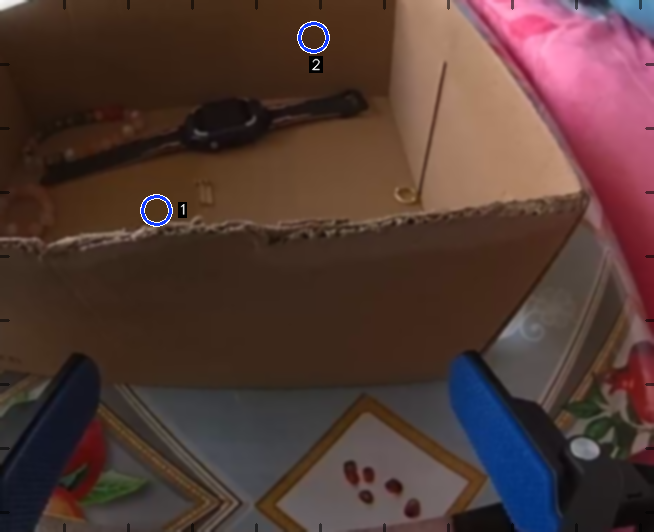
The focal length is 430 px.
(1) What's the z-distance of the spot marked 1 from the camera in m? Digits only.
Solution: 0.240
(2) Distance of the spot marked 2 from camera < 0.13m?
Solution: no
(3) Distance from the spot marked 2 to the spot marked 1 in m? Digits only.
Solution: 0.154
